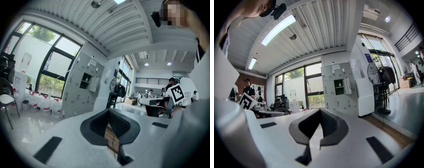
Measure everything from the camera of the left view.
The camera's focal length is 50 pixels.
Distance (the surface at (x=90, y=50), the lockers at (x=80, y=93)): 5 feet
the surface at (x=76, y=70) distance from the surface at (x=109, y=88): 4 feet
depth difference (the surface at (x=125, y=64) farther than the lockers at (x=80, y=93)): 11 feet
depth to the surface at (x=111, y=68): 8 feet
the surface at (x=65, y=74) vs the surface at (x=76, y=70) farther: the surface at (x=65, y=74)
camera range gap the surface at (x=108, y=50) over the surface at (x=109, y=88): 1 foot
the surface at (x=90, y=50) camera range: 6 feet
